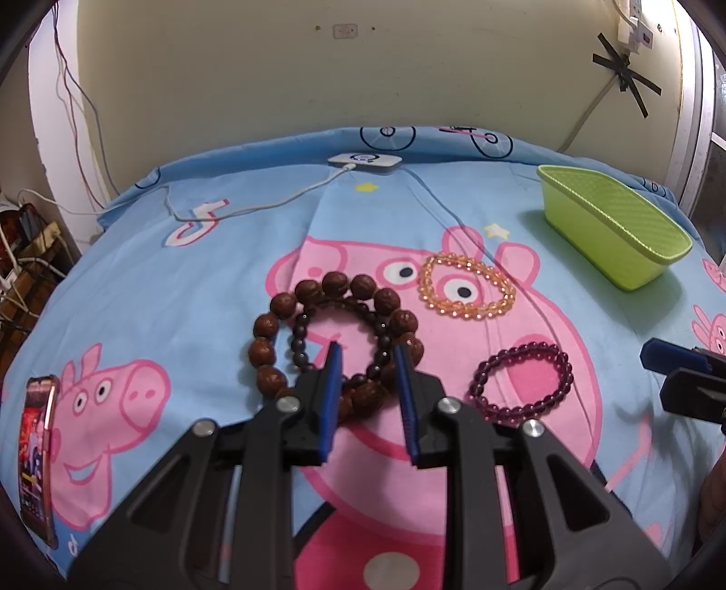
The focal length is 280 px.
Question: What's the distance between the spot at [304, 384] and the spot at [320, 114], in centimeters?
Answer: 39.6

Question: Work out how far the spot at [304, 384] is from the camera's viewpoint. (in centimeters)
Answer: 9.0

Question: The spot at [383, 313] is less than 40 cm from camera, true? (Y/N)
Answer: Y.

